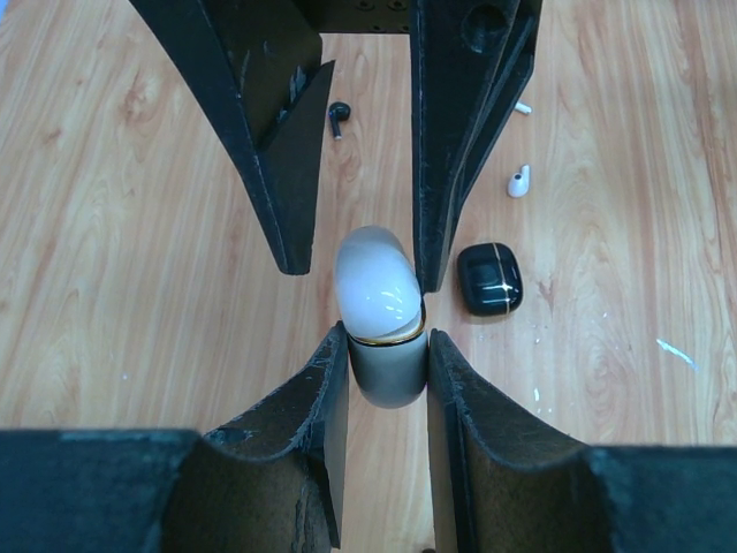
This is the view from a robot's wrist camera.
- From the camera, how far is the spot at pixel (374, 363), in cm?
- 13.1 cm
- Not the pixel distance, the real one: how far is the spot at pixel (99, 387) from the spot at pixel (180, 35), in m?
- 0.317 m
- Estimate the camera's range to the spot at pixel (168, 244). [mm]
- 393 mm
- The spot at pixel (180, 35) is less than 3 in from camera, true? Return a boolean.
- false
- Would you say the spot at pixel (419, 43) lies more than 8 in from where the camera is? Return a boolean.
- false
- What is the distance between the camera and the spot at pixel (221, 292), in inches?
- 14.9 in
